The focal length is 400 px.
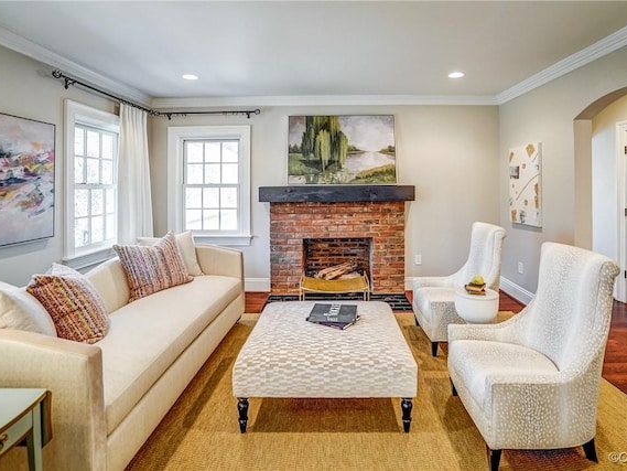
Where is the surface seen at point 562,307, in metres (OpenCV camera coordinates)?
(1.27, 0.37, 2.02)

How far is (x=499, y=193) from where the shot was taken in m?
5.02

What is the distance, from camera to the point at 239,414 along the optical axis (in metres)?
2.14

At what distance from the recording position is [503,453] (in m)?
1.94

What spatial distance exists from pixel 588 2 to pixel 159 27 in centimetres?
285

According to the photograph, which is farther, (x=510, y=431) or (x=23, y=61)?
(x=23, y=61)

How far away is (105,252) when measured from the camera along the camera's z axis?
4.24m

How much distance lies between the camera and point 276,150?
198 inches

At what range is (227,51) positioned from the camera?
11.0 ft

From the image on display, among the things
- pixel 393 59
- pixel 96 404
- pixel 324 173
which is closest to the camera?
pixel 96 404

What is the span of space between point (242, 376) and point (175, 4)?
7.47ft

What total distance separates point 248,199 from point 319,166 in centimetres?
98

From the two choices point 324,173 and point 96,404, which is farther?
point 324,173

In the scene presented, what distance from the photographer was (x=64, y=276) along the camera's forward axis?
2216 mm

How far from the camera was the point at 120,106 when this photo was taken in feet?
14.1

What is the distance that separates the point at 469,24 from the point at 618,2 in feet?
2.86

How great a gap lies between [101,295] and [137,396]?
118 cm

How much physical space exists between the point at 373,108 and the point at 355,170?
2.65ft

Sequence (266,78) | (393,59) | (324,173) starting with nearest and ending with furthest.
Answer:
1. (393,59)
2. (266,78)
3. (324,173)

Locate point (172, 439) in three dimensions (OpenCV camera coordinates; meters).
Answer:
(-0.73, 1.05, 2.10)

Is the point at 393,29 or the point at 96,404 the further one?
the point at 393,29

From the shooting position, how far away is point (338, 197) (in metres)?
4.77

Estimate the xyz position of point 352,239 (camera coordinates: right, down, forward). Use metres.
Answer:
(0.50, 0.06, 5.14)
